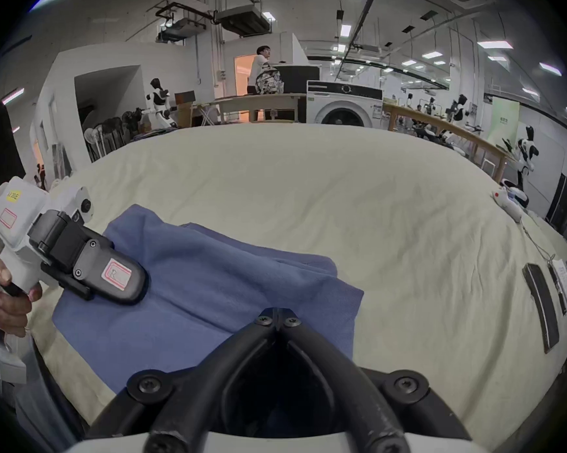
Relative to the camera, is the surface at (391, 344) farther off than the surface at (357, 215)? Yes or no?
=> no
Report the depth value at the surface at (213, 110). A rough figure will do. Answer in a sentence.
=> The camera is 4709 mm from the surface at (213, 110).
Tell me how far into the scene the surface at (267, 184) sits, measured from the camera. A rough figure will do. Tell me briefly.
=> Somewhere near 289 mm.
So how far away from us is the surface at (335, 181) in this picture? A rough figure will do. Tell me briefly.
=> Depth: 296 mm.
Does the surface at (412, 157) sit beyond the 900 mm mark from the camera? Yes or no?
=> no
